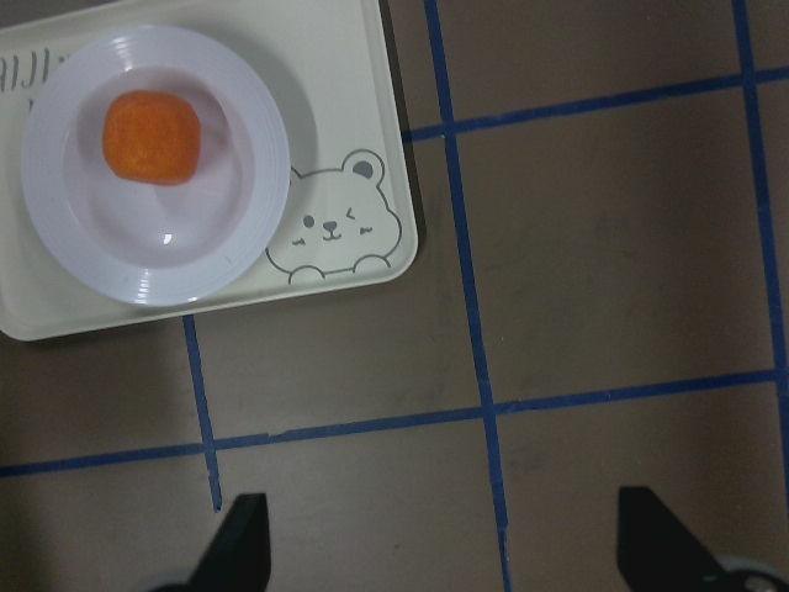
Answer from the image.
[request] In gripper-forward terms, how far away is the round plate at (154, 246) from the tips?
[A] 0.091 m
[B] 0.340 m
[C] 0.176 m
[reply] [B] 0.340 m
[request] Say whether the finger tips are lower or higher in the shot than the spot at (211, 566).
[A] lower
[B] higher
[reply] [B] higher
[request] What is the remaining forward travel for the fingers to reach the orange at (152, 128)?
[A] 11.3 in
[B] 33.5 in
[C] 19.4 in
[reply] [A] 11.3 in
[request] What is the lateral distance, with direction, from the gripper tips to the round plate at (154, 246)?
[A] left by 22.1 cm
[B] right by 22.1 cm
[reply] [A] left by 22.1 cm
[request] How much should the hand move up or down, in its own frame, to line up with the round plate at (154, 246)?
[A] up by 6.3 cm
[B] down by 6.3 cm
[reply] [A] up by 6.3 cm
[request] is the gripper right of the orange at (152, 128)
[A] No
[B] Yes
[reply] [B] Yes
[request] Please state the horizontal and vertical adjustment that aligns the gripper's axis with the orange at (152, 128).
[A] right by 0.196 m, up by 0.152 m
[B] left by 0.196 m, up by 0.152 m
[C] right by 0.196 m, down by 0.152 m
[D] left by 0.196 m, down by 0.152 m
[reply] [B] left by 0.196 m, up by 0.152 m
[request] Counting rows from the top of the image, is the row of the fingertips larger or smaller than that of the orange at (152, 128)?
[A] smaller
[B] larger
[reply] [B] larger
